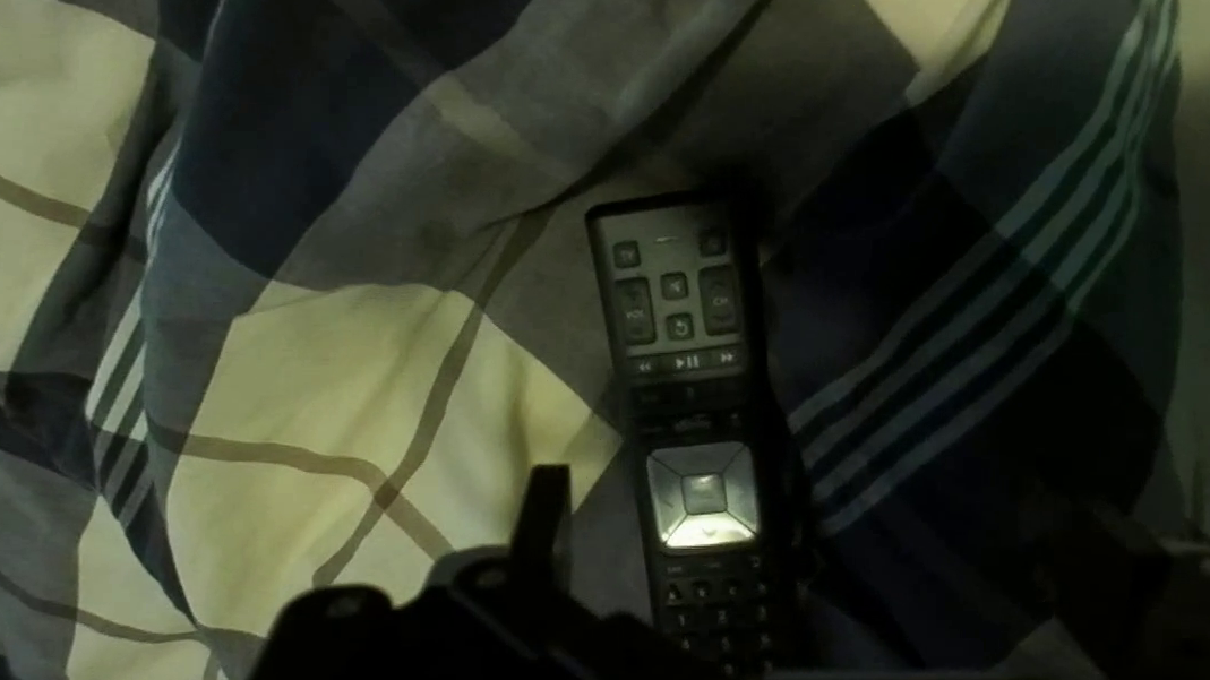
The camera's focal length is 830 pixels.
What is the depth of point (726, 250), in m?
0.248
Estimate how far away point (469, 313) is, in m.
0.275
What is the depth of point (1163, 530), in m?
0.260
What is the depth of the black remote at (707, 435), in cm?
25.8
